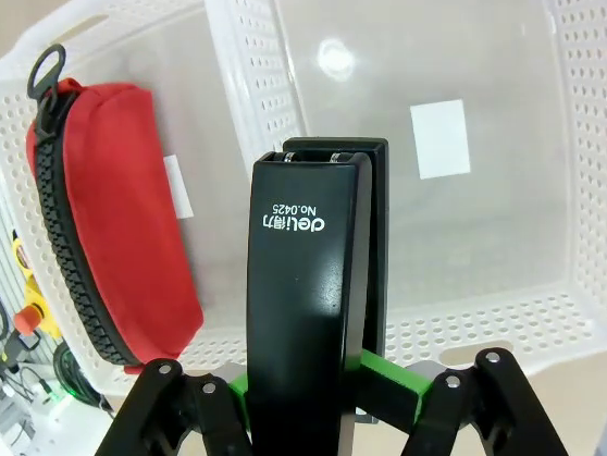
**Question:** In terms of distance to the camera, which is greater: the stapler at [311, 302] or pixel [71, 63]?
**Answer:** pixel [71, 63]

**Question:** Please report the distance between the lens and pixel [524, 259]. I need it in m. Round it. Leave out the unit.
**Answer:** 0.27

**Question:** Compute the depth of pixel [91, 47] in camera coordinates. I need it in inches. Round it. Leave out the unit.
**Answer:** 10

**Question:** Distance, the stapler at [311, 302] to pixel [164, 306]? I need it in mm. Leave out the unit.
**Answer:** 219

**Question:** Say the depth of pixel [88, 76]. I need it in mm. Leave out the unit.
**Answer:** 273

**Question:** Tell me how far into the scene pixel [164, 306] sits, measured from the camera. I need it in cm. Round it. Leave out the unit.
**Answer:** 28

